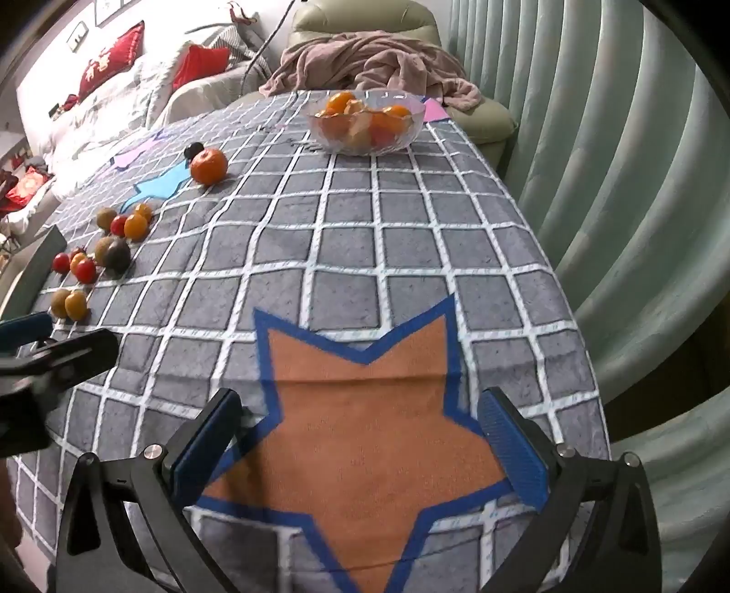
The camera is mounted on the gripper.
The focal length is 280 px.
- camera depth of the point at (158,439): 9.6cm
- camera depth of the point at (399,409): 10.8cm
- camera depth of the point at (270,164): 23.8cm
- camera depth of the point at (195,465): 6.7cm
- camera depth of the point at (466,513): 8.0cm
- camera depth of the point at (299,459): 9.7cm
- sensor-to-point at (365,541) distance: 7.7cm
